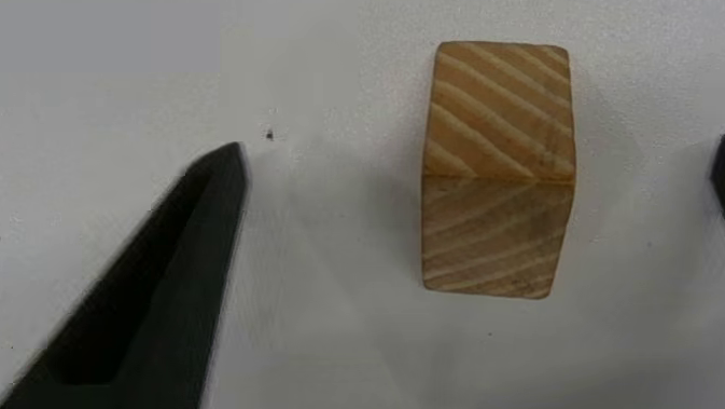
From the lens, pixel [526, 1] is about 0.13 metres away.
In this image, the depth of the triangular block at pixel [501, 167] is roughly 0.11 metres.
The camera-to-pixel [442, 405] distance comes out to 0.14 metres.
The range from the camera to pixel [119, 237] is 0.15 metres.
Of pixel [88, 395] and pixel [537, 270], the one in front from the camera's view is pixel [88, 395].
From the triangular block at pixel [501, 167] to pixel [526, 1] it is 0.04 metres.
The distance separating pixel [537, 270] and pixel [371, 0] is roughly 0.06 metres.
